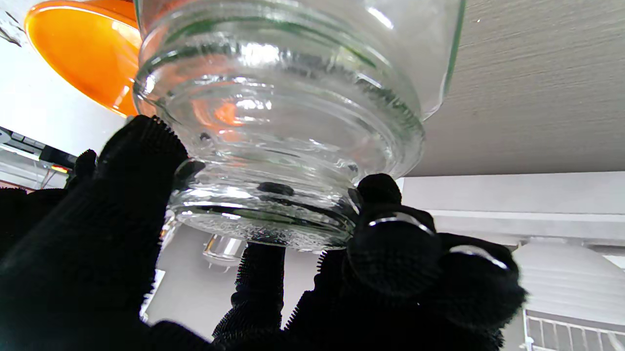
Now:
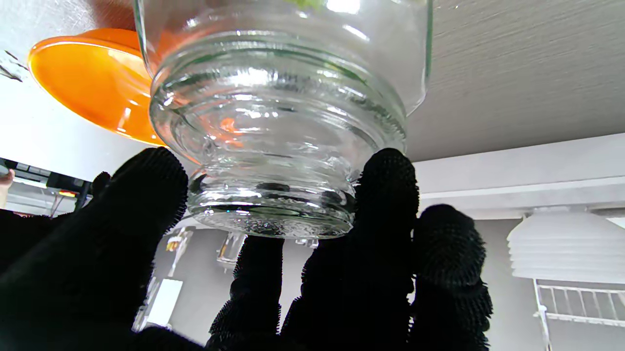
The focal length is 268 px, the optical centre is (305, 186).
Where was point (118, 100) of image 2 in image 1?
[117, 76]
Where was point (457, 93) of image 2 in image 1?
[467, 111]
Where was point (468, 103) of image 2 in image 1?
[476, 122]
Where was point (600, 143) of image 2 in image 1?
[603, 178]
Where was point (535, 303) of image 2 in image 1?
[523, 335]
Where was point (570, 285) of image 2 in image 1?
[559, 319]
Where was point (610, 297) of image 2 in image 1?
[600, 336]
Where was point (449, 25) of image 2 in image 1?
[469, 38]
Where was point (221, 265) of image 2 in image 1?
[207, 259]
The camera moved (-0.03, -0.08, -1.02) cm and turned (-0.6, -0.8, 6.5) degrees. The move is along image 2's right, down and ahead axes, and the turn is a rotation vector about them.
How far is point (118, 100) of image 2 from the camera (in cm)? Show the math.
Same point in image 1: (117, 76)
Lens distortion: small
With the camera's turn undone = (117, 76) rotated by (0.6, 0.8, -6.5) degrees = (111, 96)
Disparity in x = 111 - 118 = -7 px, too small to triangulate
Estimated depth ≈ 29.9 cm
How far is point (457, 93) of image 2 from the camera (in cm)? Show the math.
Same point in image 1: (467, 111)
Lens distortion: small
With the camera's turn undone = (467, 111) rotated by (0.6, 0.8, -6.5) degrees = (463, 89)
Disparity in x = 463 - 457 = 6 px, too small to triangulate
Estimated depth ≈ 27.8 cm
